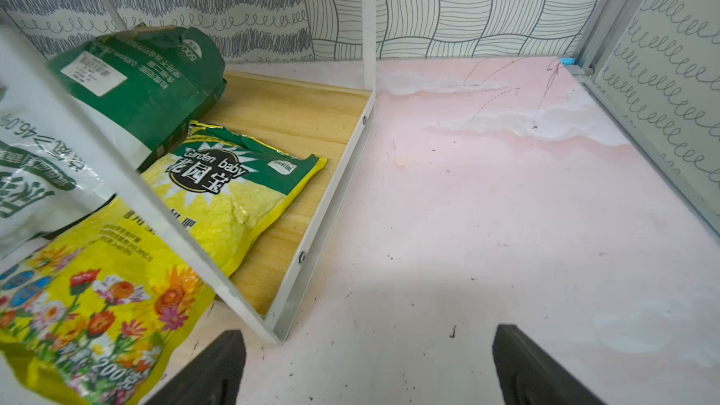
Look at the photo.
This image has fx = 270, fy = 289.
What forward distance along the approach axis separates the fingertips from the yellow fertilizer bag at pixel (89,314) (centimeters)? 1.1 cm
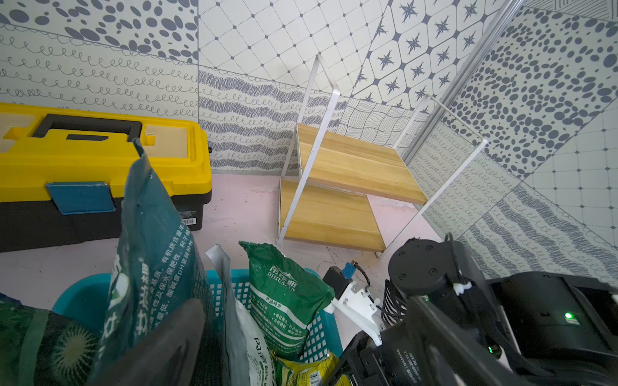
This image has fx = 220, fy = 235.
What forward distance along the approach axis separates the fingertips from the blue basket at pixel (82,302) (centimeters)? 12.3 cm
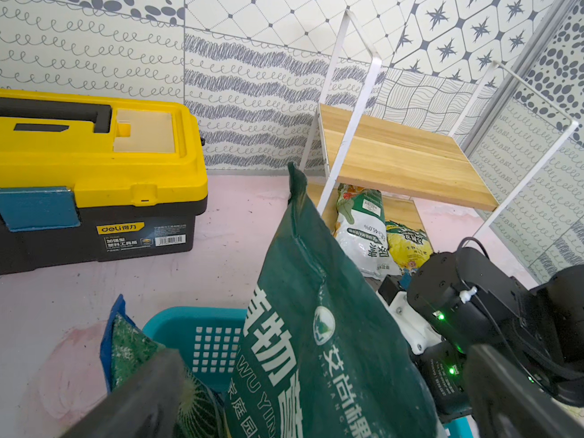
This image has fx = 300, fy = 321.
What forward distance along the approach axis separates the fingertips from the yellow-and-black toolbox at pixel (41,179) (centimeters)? 23.7 cm
